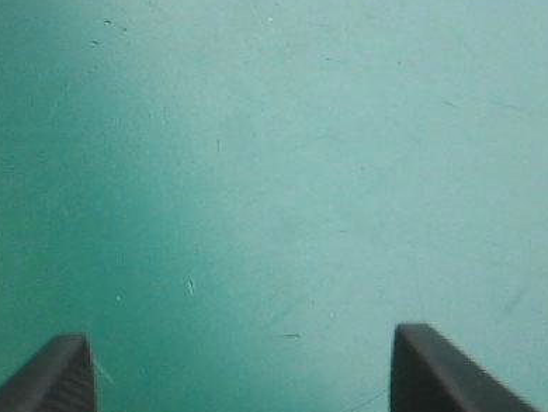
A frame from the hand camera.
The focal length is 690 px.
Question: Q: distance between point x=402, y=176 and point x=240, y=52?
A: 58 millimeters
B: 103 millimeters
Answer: B: 103 millimeters

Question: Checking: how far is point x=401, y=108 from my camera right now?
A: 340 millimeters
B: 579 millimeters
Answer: A: 340 millimeters

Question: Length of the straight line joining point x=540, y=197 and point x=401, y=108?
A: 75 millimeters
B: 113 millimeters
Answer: A: 75 millimeters

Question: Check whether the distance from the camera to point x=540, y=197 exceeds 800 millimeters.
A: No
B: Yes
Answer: A: No

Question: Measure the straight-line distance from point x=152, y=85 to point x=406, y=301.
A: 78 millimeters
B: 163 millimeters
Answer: B: 163 millimeters

